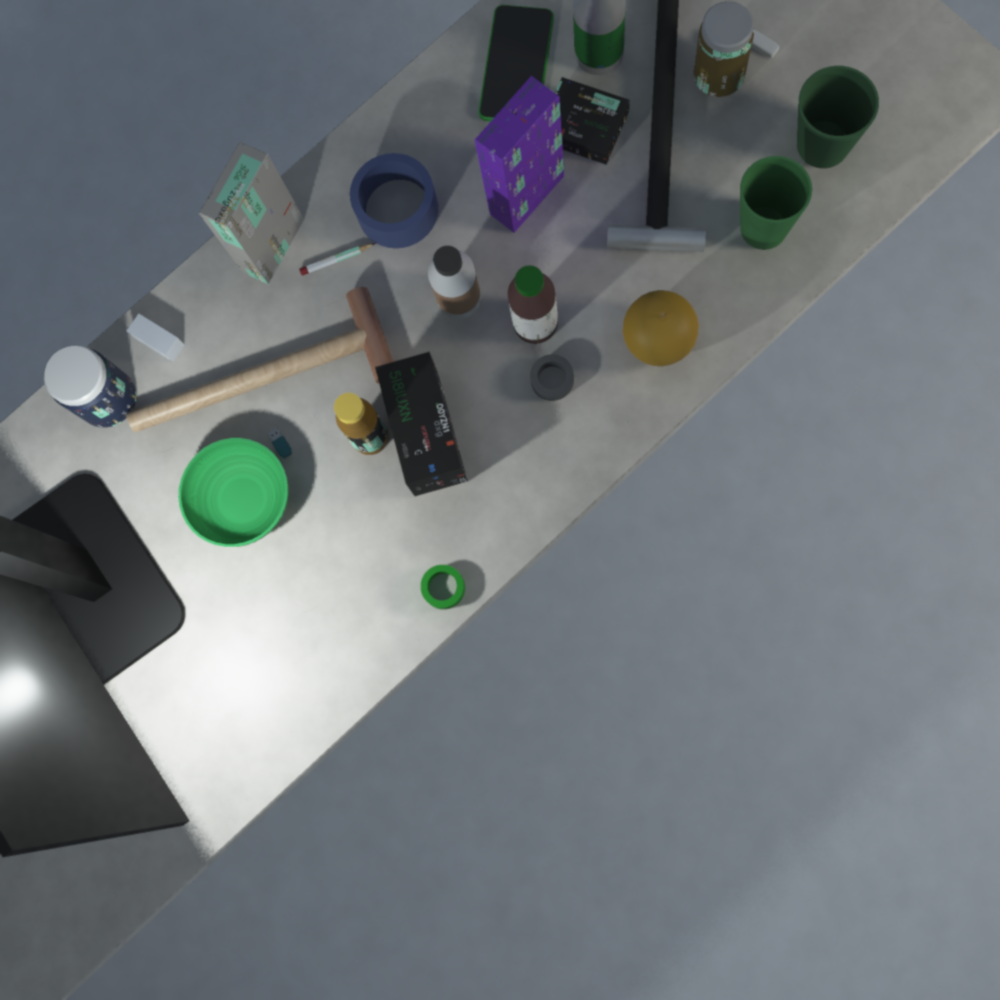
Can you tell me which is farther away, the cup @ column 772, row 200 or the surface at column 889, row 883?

the surface at column 889, row 883

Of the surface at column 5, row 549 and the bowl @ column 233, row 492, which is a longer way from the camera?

the bowl @ column 233, row 492

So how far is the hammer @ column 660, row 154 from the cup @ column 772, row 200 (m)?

0.14 m

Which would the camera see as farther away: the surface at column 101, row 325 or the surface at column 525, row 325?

the surface at column 101, row 325

